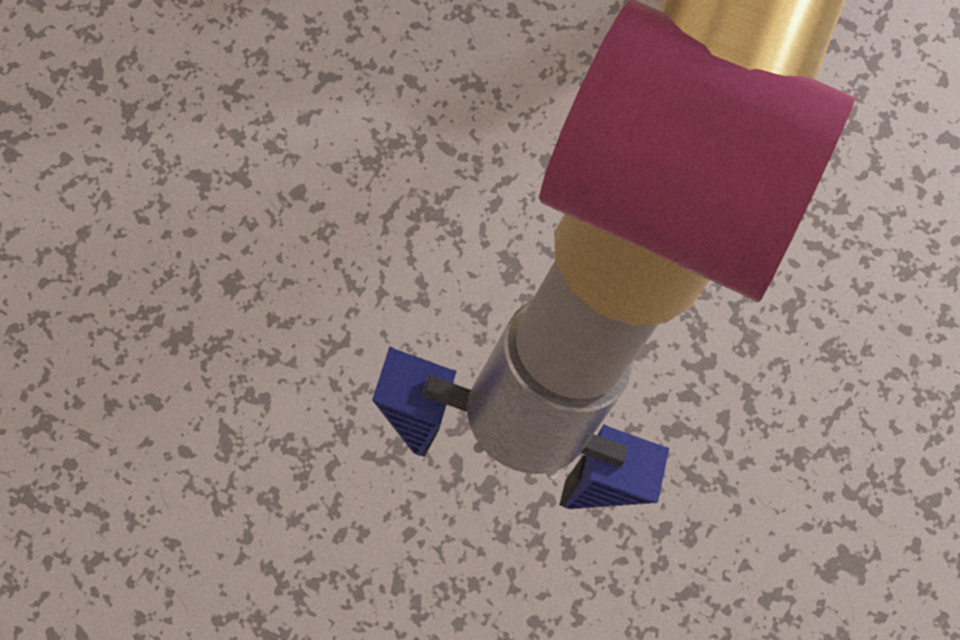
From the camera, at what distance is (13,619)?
1.217 meters

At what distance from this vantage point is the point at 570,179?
63.3 cm

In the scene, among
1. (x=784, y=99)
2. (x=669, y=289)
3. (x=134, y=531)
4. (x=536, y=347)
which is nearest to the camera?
(x=784, y=99)

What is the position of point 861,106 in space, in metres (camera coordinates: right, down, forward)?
(0.265, -0.148, 1.304)

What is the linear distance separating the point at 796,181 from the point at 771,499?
0.652 meters

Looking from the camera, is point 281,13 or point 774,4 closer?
point 774,4

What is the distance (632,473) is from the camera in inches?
32.63

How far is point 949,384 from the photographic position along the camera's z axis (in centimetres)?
125.7

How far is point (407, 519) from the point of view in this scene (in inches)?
48.58

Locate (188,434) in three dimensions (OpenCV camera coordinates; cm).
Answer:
(-19.4, 7.6, 124.7)

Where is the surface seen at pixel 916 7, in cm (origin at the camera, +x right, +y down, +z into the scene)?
(30.8, -22.0, 132.2)

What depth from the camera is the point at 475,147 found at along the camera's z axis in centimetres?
129.6

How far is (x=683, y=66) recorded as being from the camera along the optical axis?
624 millimetres

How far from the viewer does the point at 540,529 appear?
1233mm

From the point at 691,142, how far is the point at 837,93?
0.059m

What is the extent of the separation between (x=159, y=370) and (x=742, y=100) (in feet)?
2.341

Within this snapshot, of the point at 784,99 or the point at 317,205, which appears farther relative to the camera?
the point at 317,205

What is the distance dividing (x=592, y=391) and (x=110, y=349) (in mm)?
586

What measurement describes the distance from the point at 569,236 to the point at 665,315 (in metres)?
0.047

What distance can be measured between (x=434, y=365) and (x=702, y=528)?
452 millimetres

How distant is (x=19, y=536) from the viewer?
1.230 m

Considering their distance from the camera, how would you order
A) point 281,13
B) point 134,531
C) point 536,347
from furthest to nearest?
point 281,13 → point 134,531 → point 536,347
